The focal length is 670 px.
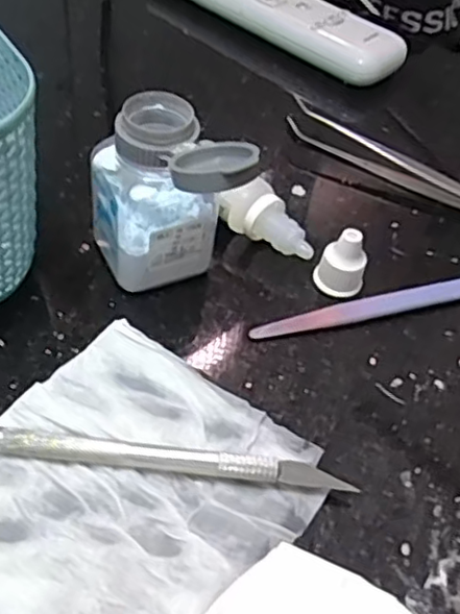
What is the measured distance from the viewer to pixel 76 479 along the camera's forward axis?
211 mm

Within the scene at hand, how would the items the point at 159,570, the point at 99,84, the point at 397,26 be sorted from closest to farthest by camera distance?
the point at 159,570
the point at 99,84
the point at 397,26

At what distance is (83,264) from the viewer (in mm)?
274

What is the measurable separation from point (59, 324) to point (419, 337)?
0.462ft

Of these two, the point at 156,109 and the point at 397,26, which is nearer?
the point at 156,109

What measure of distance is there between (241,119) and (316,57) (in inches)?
2.88

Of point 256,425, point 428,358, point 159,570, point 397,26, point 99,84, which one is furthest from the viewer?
point 397,26

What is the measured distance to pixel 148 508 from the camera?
208 mm

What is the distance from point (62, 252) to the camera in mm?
277

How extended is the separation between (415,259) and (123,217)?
0.434ft

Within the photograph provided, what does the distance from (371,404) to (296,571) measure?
0.09 m

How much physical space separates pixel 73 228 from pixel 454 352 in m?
0.17

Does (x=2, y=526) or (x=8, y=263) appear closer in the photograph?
(x=2, y=526)

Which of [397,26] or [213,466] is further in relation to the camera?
[397,26]

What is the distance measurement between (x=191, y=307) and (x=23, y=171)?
0.282ft

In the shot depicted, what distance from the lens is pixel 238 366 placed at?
0.816 ft

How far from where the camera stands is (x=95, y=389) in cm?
23.3

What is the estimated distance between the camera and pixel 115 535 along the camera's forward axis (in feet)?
0.66

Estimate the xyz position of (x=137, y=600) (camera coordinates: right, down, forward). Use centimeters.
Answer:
(-2.7, 8.4, 19.0)

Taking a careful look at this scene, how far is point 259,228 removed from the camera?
28.2 cm

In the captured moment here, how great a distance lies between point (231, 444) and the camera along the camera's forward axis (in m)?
0.23

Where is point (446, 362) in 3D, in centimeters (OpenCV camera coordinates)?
(8.3, 2.1, 26.3)

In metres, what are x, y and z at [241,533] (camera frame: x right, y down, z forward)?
(0.003, 0.070, 0.207)
